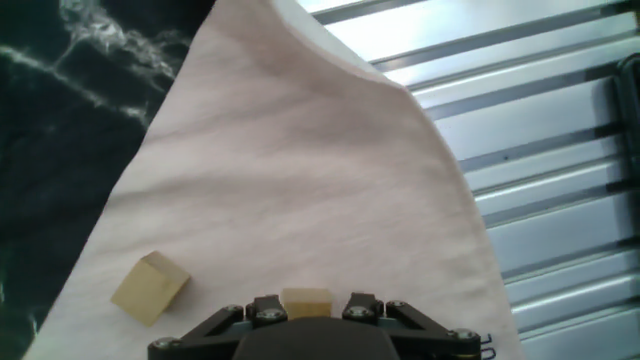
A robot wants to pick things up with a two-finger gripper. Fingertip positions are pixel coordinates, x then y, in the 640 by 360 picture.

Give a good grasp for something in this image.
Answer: [[122, 260], [190, 307]]

